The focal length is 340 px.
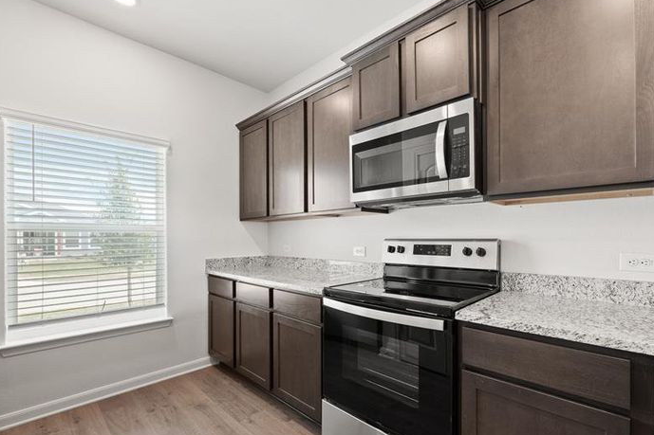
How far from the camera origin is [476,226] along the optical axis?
1.99 meters

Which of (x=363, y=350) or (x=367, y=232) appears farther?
(x=367, y=232)

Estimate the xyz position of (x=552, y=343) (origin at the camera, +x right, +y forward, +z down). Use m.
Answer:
(0.78, 1.09, 0.44)

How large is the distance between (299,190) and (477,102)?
154 centimetres

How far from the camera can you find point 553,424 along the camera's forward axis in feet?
3.53

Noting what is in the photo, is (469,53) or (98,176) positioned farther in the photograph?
(98,176)

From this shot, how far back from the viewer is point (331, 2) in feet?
7.88

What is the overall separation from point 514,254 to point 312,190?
4.89 feet

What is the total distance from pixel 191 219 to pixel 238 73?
1449 millimetres

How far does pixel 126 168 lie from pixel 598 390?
3.25 metres

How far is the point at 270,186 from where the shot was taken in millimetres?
3125

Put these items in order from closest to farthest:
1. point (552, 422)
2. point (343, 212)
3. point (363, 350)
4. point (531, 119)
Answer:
point (552, 422) → point (531, 119) → point (363, 350) → point (343, 212)

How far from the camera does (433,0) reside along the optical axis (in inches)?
89.8

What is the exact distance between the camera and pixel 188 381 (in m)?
2.92

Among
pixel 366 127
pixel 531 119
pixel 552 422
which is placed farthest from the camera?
pixel 366 127

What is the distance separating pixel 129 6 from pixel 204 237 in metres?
1.80

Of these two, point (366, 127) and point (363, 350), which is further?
point (366, 127)

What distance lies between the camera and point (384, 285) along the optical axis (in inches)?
79.3

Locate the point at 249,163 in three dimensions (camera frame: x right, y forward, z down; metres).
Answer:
(-0.73, 3.41, -0.50)

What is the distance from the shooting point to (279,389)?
2339mm

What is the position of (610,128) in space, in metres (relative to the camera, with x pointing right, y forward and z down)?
(1.10, 1.26, -0.34)

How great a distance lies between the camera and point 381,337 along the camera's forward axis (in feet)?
5.37

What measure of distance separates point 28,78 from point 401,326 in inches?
114
